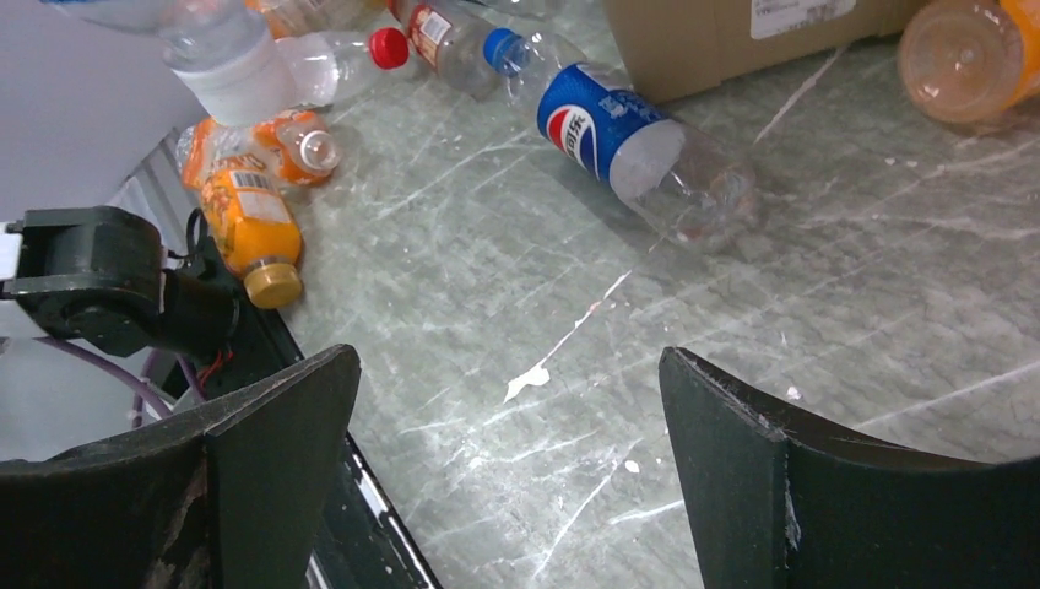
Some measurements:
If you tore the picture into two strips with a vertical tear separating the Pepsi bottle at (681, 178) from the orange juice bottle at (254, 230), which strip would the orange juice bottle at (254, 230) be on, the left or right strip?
left

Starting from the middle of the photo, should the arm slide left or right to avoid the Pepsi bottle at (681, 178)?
left

